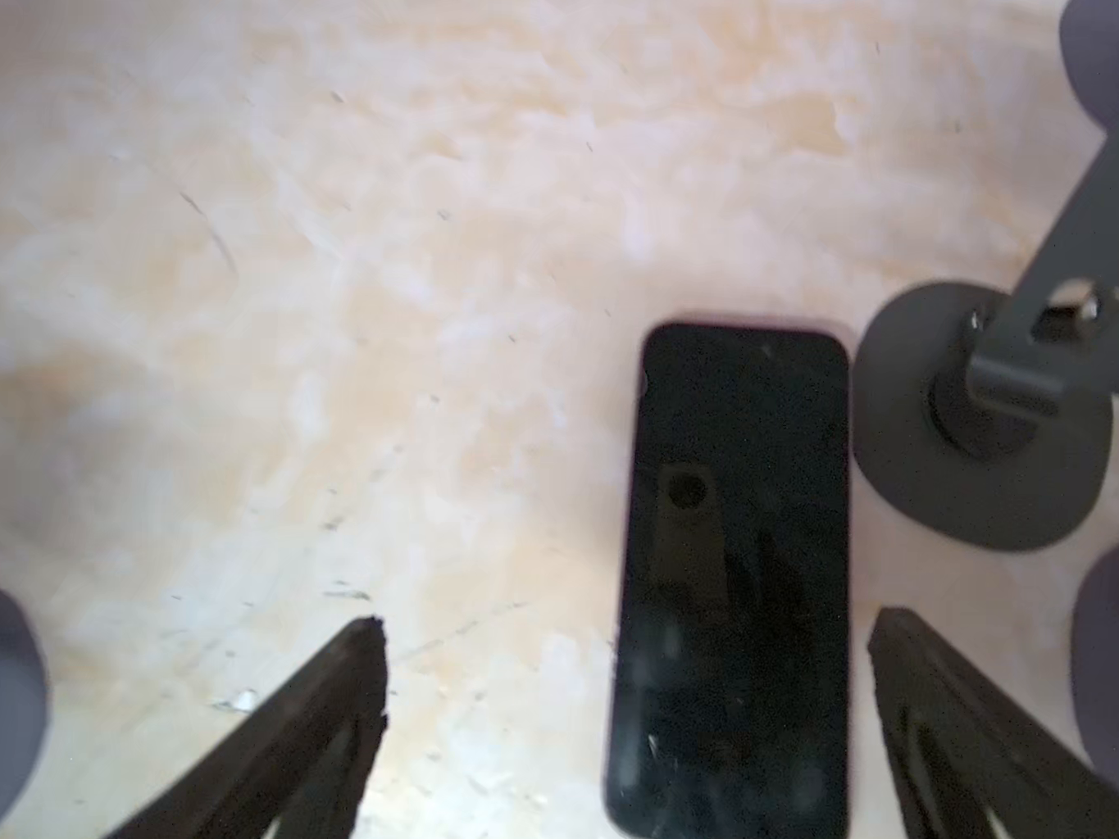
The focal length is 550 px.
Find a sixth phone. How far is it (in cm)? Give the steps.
Position in the image: (734, 582)
Opposite edges: (621, 582), (847, 589)
Size in the image = √((847 − 621)² + (589 − 582)²) = 226 px
Real size ≈ 7.1 cm
Distance = focal length × real size ÷ size in the image = 550 × 7.1 ÷ 226 = 17.3 cm
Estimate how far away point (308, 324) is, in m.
0.21
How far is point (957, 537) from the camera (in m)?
0.18
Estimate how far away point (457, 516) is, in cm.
19.2
